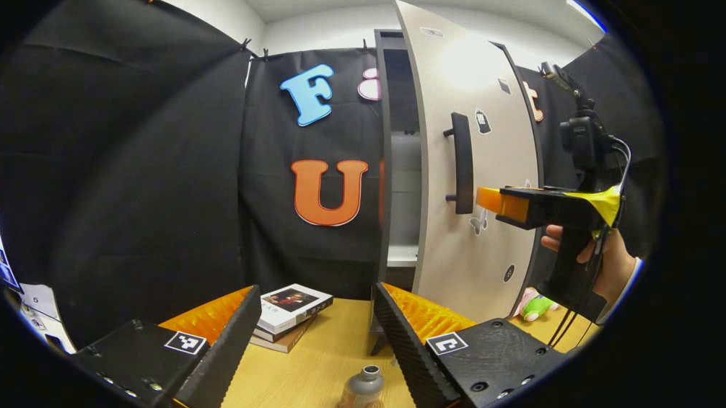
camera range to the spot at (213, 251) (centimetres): 75
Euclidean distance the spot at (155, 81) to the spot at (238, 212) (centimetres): 71
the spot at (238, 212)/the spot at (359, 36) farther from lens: spot at (359, 36)
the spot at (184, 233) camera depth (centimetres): 63
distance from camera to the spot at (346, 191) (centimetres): 87
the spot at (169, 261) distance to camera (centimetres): 57
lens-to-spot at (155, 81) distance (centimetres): 43
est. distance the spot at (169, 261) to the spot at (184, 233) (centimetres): 14
